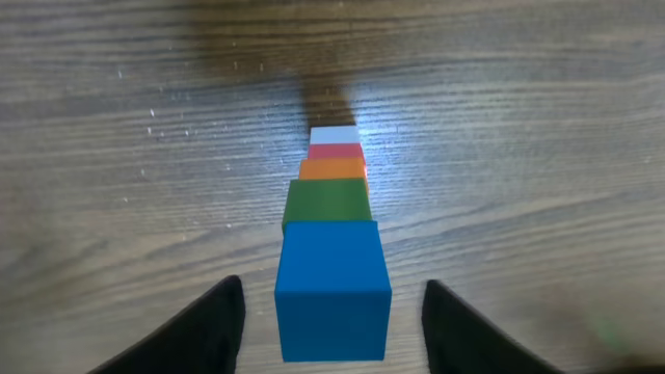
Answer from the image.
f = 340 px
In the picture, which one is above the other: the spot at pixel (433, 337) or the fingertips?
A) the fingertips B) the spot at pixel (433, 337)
A) the fingertips
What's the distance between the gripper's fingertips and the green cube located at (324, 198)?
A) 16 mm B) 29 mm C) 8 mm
B) 29 mm
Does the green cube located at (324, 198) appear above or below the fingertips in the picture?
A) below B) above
B) above
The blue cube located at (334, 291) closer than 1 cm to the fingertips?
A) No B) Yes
A) No
